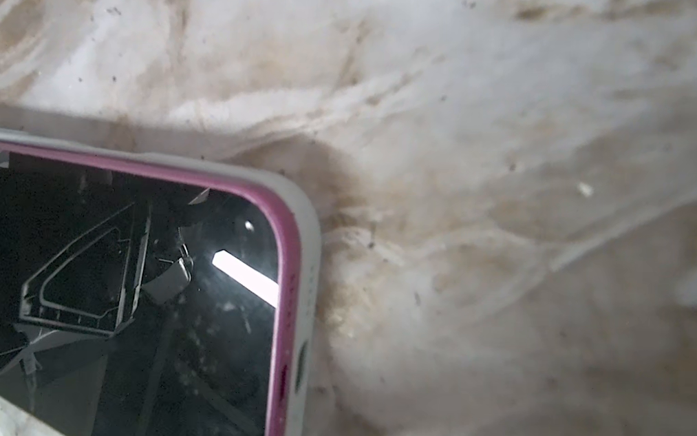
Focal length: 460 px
what's the real distance the pink strip seen at <284, 259> to the spot at pixel <217, 384> 3.1 centimeters
How far into the scene is the pink strip seen at <284, 259>, counting from the camera? 8.6 centimeters
Camera distance of the spot at pixel <680, 330>? 8.4 centimeters
depth of the spot at pixel <217, 384> 9.4 centimeters
